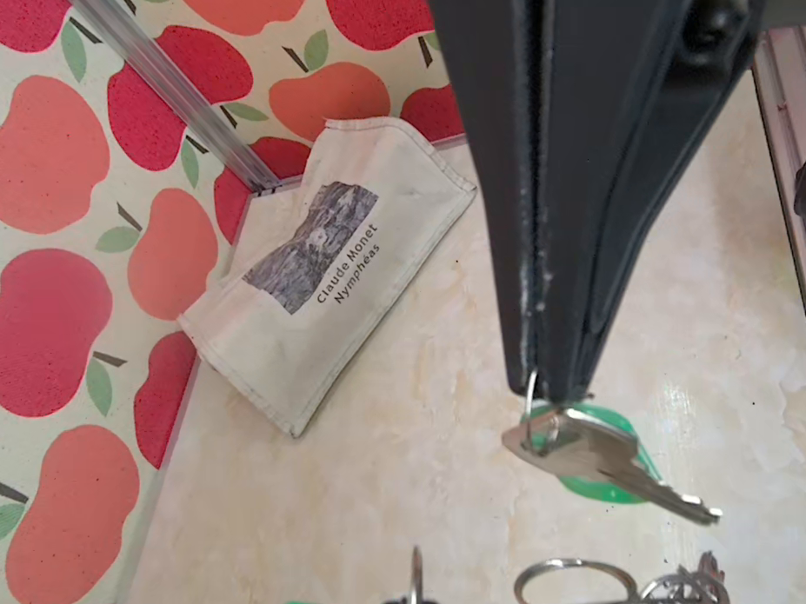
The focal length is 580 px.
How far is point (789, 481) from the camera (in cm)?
44.1
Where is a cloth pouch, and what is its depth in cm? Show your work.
Location: (336, 273)
Edges: (229, 382), (415, 128)
Apparent span = √((415 − 229)² + (382 − 128)²) = 315 px
Real span ≈ 35.4 cm
Depth = focal length × real span / apparent span = 580 × 35.4 / 315 = 65.2 cm
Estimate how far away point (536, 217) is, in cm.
9.5
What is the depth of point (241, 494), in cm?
66.9
